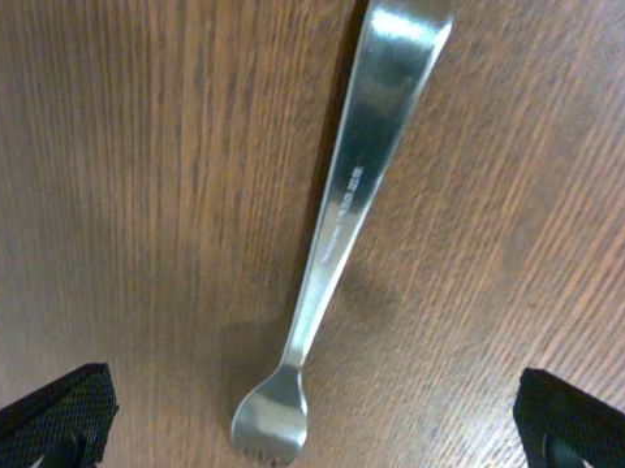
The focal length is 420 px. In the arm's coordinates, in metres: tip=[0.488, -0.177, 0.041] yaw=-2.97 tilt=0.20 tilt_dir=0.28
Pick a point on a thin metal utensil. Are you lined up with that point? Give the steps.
Thin metal utensil: at (406, 27)
Spot straight below the gripper: (338, 289)
Error right in the picture ~ 0.014 m
Error up in the picture ~ 0.074 m
Picture right, in the arm's axes = (cos(yaw), sin(yaw)) = (cos(-2.97), sin(-2.97)) = (-0.985, -0.171)
Picture up, in the arm's axes = (-sin(yaw), cos(yaw)) = (0.171, -0.985)
Move = error right * picture right + error up * picture up = 0.014 * (-0.985, -0.171) + 0.074 * (0.171, -0.985) = (-0.001, -0.075) m
Target = tip + move = (0.488, -0.177) + (-0.001, -0.075) = (0.487, -0.252) m
Distance to move = sqrt((-0.001)**2 + (-0.075)**2) = 0.075 m
Lined up (within 0.02 m)? 0.075 >= 0.02, so no
